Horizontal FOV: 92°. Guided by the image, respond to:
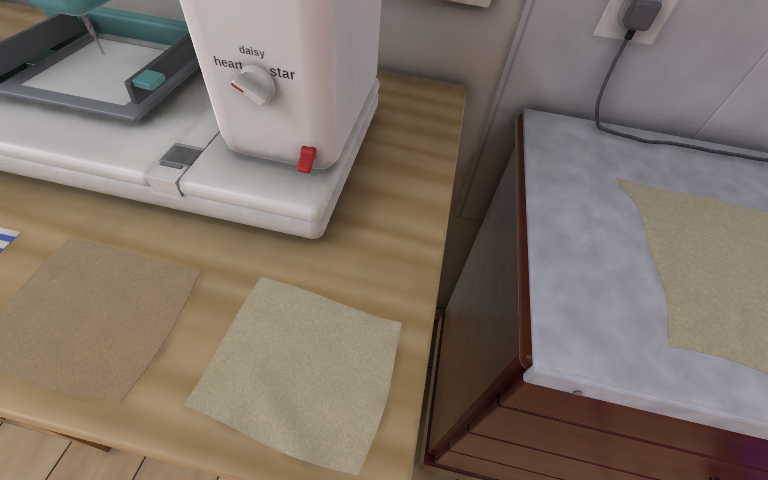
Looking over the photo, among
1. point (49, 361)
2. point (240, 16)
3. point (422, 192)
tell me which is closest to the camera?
point (240, 16)

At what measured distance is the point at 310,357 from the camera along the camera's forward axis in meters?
0.33

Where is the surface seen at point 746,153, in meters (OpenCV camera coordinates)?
(0.585, -0.140, 0.601)

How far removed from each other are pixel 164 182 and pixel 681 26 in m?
0.69

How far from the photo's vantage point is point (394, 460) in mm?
282

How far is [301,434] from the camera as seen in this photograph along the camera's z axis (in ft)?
0.94

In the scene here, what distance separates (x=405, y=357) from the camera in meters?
0.33

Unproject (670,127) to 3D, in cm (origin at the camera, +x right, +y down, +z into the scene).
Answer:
(48.1, -18.9, 62.5)

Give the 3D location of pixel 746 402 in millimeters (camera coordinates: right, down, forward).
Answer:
(334, 150, 343)

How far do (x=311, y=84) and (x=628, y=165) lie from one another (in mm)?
491

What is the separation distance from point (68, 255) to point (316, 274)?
0.25 meters

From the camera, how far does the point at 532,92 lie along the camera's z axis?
0.63m

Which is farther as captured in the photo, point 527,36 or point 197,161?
point 527,36

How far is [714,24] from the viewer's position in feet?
1.67

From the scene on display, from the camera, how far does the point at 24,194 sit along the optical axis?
41.7cm

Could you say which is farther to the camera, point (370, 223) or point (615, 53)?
point (615, 53)

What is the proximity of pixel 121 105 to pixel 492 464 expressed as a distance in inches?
35.99

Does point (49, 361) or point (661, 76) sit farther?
point (661, 76)

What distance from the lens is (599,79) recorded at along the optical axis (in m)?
0.59

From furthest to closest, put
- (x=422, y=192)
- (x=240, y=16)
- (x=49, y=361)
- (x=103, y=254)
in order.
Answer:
1. (x=422, y=192)
2. (x=103, y=254)
3. (x=49, y=361)
4. (x=240, y=16)

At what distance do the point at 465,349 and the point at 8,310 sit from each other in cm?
67.6

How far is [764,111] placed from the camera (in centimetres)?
57.7

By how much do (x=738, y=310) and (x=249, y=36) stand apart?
55.7 cm
